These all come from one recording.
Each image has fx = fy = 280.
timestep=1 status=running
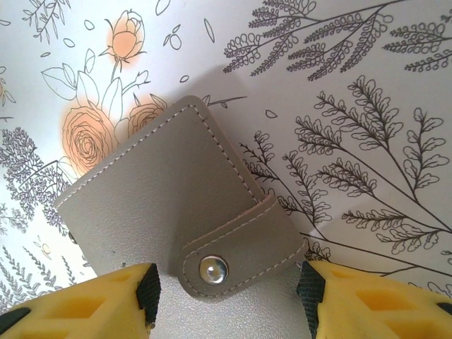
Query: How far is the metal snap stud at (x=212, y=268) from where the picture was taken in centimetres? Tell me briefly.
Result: Roughly 8.9 centimetres from the viewpoint.
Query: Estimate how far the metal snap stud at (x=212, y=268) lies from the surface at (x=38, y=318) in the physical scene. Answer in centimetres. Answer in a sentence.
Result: That's roughly 4.7 centimetres.
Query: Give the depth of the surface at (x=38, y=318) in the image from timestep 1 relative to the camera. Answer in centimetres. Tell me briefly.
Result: 5.9 centimetres from the camera.
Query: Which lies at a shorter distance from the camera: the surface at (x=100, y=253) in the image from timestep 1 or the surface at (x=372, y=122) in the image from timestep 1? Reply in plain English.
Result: The surface at (x=372, y=122) in the image from timestep 1, it seems.
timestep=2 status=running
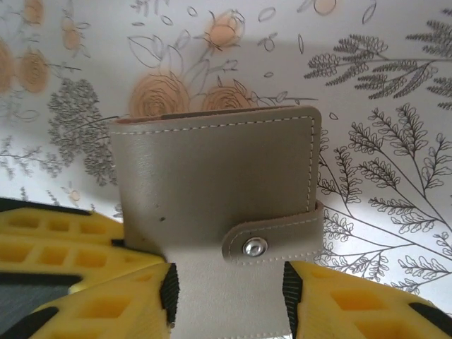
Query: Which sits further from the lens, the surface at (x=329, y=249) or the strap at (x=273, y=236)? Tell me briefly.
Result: The surface at (x=329, y=249).
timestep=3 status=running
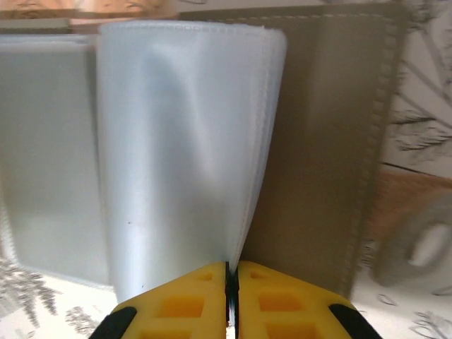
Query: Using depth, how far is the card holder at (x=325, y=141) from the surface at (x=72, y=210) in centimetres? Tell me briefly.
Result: ~10.0 centimetres
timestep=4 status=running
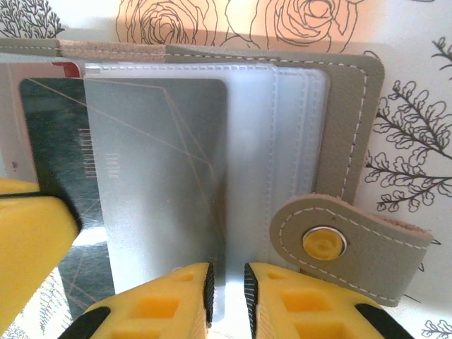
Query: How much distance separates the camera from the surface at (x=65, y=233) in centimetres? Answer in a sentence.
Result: I'd estimate 8.9 centimetres.
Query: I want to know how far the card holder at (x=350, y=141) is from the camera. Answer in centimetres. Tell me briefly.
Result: 6.8 centimetres.
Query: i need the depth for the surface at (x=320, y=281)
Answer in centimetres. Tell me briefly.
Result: About 7.3 centimetres from the camera.
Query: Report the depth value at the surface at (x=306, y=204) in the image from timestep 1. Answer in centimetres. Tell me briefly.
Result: Depth: 9.5 centimetres.
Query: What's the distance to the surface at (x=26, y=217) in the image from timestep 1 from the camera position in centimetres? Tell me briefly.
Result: Around 17.9 centimetres.
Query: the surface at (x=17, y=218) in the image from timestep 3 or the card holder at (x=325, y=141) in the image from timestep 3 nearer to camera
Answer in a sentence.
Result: Pretty sure it's the card holder at (x=325, y=141) in the image from timestep 3.
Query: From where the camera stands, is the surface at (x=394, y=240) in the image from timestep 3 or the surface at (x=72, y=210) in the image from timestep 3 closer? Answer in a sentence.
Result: It looks like the surface at (x=394, y=240) in the image from timestep 3 is nearer.
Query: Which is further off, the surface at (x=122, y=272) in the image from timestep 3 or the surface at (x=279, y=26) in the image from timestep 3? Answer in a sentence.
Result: The farther one is the surface at (x=122, y=272) in the image from timestep 3.
